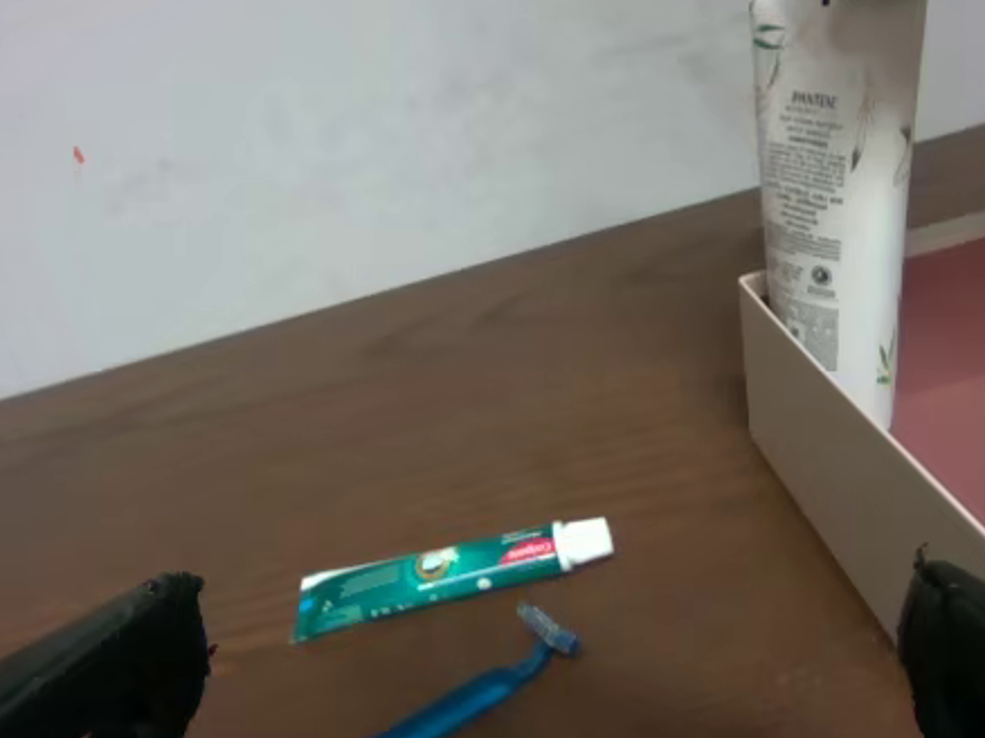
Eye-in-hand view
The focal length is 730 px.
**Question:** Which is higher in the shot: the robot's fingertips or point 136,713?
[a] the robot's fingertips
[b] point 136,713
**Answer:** [a]

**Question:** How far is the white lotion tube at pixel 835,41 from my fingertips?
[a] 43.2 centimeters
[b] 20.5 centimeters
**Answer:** [b]

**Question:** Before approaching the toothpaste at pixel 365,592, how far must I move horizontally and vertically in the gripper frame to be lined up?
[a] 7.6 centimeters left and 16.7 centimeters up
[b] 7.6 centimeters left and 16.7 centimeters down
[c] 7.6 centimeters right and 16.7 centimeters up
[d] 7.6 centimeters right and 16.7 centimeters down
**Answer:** [b]

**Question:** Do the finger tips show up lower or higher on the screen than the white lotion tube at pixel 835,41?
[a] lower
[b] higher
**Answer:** [a]

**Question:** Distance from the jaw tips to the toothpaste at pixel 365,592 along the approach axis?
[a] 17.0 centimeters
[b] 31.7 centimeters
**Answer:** [a]

